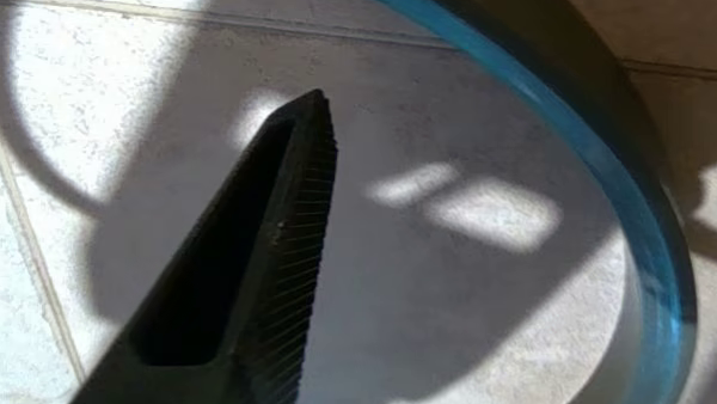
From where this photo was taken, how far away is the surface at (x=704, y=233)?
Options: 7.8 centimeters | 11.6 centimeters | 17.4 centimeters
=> 17.4 centimeters
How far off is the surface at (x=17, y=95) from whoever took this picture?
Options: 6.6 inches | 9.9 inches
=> 6.6 inches
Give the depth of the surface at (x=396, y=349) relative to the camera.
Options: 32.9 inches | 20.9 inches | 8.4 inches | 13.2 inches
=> 8.4 inches
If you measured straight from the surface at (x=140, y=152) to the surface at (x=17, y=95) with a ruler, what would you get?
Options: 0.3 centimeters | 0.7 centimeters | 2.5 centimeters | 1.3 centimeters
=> 2.5 centimeters
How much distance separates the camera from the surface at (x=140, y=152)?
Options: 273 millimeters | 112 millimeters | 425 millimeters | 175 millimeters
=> 175 millimeters
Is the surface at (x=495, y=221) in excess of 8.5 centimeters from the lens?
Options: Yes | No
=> Yes
